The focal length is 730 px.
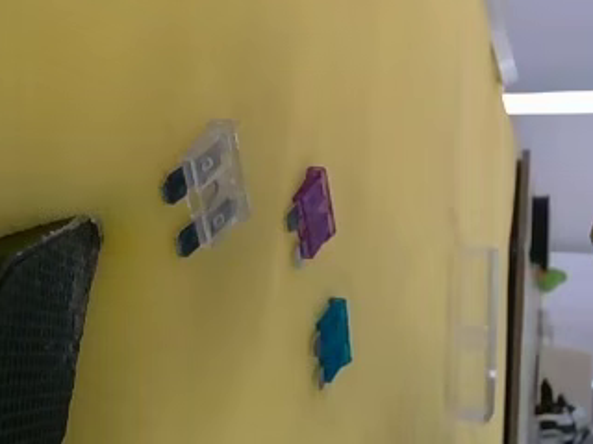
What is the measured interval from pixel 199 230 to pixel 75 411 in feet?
0.14

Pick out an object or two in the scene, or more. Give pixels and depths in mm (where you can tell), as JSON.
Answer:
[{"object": "pale grey fuse", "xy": [206, 182], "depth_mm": 128}, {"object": "purple fuse", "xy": [314, 213], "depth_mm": 179}, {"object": "clear cover", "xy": [471, 330]}, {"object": "teal fuse", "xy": [334, 341], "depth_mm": 196}]

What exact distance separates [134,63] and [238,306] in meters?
0.06

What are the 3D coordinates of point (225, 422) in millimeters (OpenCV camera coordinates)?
(-14, 38, 140)

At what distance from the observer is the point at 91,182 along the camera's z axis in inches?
3.96

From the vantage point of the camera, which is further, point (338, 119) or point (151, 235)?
point (338, 119)

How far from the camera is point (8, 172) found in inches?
3.39

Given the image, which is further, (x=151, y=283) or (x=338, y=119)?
(x=338, y=119)

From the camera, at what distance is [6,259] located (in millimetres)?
72

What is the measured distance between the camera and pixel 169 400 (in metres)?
0.12

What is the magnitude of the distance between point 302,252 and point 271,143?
0.107 feet

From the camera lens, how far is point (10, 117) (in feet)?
0.28

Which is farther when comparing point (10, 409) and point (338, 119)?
point (338, 119)

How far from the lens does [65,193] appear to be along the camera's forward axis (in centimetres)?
9.6

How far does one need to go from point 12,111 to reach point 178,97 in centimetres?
3.6

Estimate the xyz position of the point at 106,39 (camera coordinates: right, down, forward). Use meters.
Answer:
(-0.028, -0.027, 0.103)

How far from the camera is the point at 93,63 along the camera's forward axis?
10.0 centimetres

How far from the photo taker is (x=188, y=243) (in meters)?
0.12
